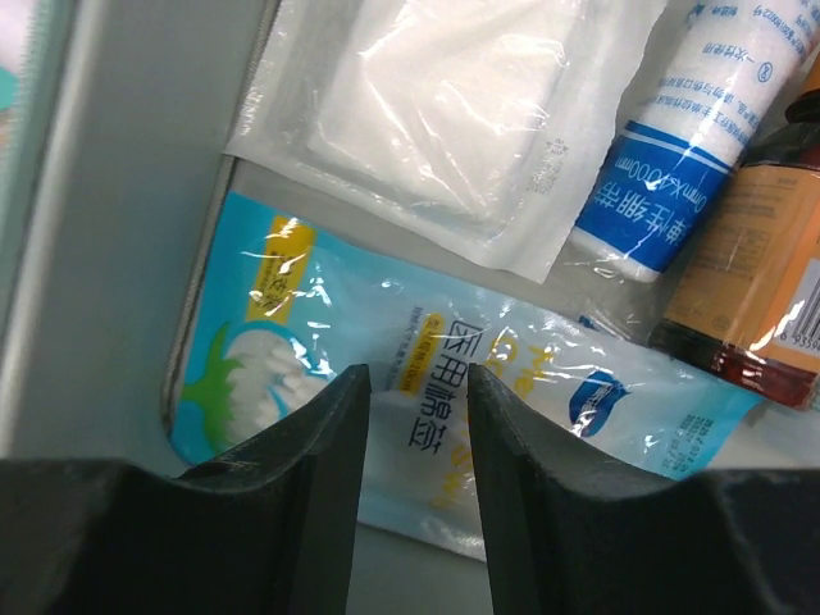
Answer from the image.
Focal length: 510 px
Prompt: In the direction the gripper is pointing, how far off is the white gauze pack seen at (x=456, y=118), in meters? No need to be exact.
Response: about 0.05 m

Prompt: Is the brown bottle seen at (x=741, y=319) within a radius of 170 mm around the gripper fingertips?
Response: yes

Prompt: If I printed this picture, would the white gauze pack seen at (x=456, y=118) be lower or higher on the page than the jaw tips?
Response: higher

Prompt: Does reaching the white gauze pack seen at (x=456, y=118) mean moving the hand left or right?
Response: right

